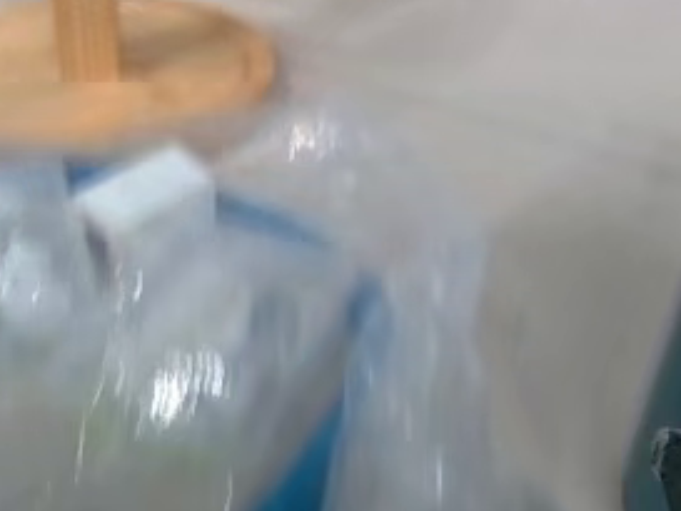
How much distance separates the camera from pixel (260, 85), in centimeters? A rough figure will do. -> I'd say 31 centimeters.
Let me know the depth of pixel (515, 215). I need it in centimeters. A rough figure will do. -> 27 centimeters, roughly.
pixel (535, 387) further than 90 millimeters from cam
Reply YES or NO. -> YES
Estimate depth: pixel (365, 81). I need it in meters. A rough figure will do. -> Depth: 0.34 meters.
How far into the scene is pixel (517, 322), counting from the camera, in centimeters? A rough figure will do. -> Its depth is about 22 centimeters.
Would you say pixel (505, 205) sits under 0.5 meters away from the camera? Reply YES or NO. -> YES
